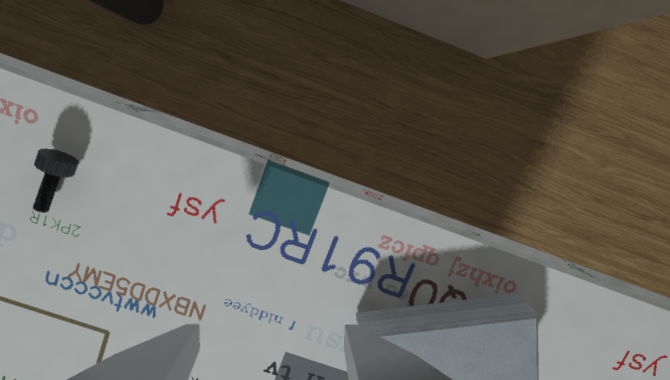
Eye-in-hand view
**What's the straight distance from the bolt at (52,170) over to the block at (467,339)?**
Somewhere around 17.6 cm.

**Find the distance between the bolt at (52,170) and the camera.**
Close to 15.8 cm.

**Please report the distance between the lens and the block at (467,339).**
Depth: 17.6 cm.

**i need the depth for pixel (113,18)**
Maybe 91.8 cm.

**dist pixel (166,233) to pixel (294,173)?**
Somewhere around 6.1 cm.

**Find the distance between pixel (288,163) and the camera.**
About 18.8 cm.

